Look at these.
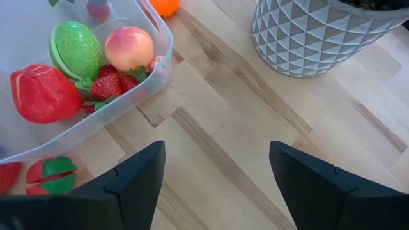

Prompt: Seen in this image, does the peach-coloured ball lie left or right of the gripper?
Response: left

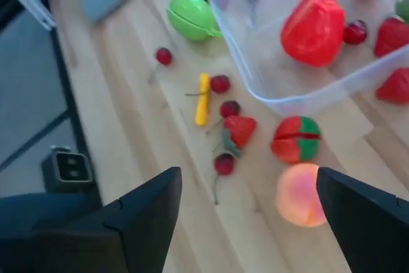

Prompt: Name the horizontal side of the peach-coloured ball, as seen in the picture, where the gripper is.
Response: left

